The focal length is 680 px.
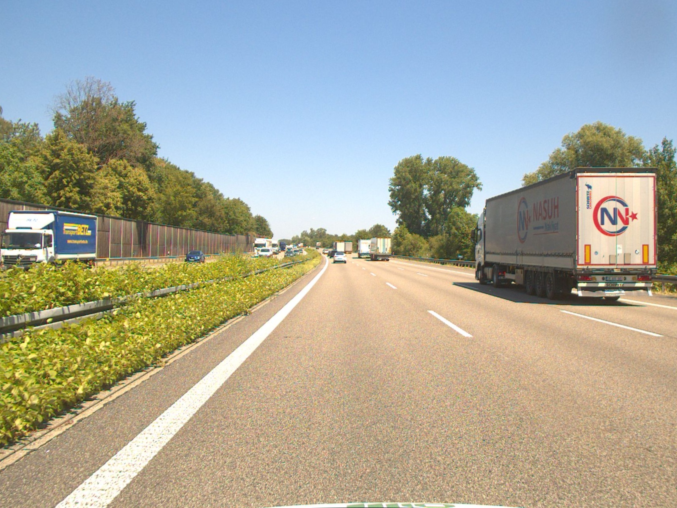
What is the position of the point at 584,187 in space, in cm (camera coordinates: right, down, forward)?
(737, -190, 2024)

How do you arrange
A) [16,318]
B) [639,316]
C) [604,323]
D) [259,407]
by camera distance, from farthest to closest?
[639,316], [604,323], [16,318], [259,407]

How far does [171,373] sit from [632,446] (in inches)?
224

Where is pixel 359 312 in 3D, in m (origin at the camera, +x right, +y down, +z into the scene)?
(0.56, 1.47, 17.91)

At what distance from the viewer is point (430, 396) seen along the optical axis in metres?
7.52

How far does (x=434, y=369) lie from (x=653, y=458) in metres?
4.24

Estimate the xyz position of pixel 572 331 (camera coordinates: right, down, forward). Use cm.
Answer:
(473, 150, 1365)

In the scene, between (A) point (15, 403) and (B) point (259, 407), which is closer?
(A) point (15, 403)

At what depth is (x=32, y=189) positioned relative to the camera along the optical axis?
188 feet

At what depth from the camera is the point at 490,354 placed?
10567mm

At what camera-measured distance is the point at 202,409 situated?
6.76 meters

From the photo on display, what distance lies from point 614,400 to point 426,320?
8802mm

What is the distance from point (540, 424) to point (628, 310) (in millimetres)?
13899

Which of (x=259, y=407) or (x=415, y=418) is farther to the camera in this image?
(x=259, y=407)

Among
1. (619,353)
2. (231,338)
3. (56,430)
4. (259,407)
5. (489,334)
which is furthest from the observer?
(489,334)

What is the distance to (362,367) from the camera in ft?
30.5

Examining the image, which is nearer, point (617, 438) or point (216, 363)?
point (617, 438)

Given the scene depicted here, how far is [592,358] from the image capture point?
1015 cm

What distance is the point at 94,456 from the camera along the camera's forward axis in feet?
16.9

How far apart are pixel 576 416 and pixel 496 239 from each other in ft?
85.6

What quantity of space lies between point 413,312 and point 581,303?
6941mm

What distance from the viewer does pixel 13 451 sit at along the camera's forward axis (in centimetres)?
547

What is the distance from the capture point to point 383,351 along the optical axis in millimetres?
10776
